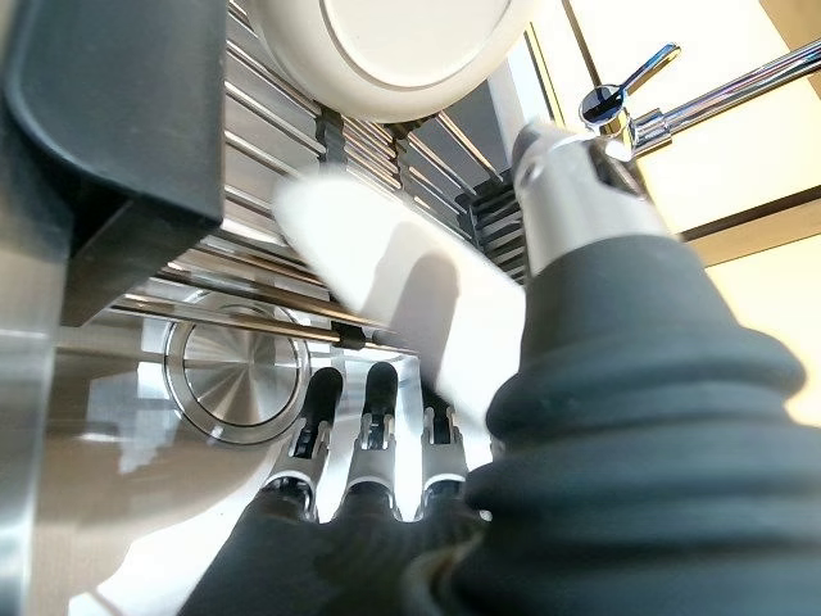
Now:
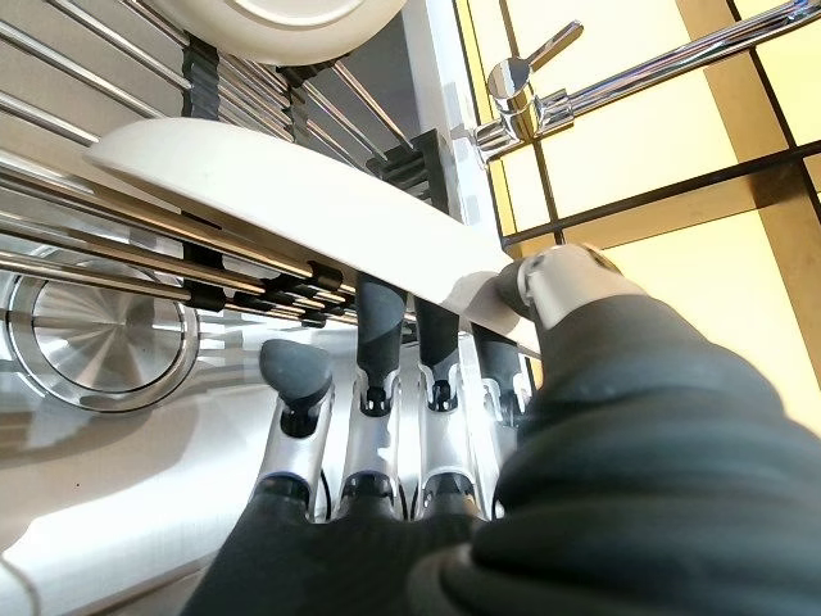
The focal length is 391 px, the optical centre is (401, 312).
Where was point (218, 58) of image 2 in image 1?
[342, 123]
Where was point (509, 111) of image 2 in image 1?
[603, 136]
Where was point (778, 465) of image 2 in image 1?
on the gripper
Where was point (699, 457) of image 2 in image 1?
on the gripper
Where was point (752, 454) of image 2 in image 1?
on the gripper
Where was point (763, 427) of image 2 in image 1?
on the gripper
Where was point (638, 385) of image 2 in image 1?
on the gripper
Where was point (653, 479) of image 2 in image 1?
on the gripper
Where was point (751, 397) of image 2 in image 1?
on the gripper
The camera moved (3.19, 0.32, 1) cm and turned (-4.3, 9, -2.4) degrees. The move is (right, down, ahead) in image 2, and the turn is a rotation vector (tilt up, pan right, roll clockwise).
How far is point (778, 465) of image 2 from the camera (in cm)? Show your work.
In image 1: it moves with the camera, so can't triangulate
Depth ≈ 3.9 cm
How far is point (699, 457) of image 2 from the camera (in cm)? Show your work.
In image 1: it moves with the camera, so can't triangulate
Depth ≈ 4.1 cm
